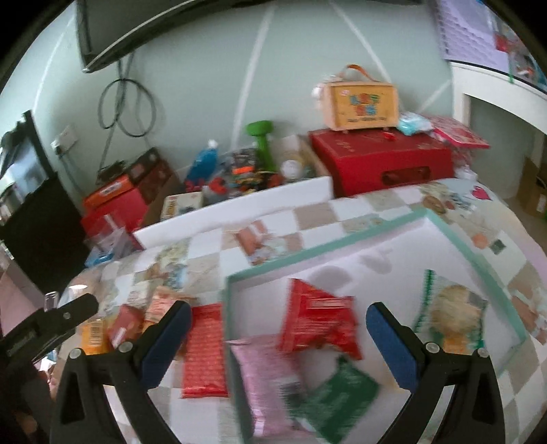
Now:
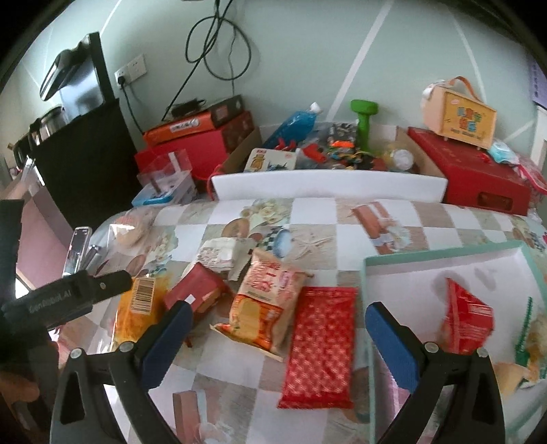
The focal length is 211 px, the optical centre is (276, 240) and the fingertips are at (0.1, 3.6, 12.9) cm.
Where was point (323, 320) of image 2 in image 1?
[203, 331]
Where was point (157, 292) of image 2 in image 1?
[104, 330]
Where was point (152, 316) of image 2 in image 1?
[103, 347]
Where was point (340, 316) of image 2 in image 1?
[215, 326]
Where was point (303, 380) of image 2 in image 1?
[193, 377]
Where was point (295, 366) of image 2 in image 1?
[188, 368]
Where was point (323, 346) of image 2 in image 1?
[203, 350]
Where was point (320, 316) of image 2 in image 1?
[201, 328]
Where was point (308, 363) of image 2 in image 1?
[195, 365]
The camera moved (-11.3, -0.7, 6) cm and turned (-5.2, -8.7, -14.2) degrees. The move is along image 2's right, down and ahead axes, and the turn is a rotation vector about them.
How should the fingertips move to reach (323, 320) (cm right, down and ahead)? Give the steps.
Match in image 1: (203, 331)
Lens distortion: too large to triangulate
Depth ≈ 17.7 cm
Right of the camera ≈ 4.2 cm
Down from the camera ≈ 7.2 cm
From the fingertips = (right, down, depth) - fingertips = (4.2, 7.2, 17.7) - (0.1, 3.6, 12.9) = (4.1, 3.6, 4.8) cm
Would closing now pinch that exact spot? no
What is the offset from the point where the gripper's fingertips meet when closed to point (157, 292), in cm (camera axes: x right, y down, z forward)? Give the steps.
Match in image 1: (104, 330)
Lens distortion: too large to triangulate
Depth ≈ 19.9 cm
Right of the camera ≈ -13.0 cm
Down from the camera ≈ 5.6 cm
From the fingertips = (right, down, depth) - fingertips = (-13.0, 5.6, 19.9) - (0.1, 3.6, 12.9) = (-13.1, 2.0, 7.0) cm
Would closing now pinch that exact spot? no
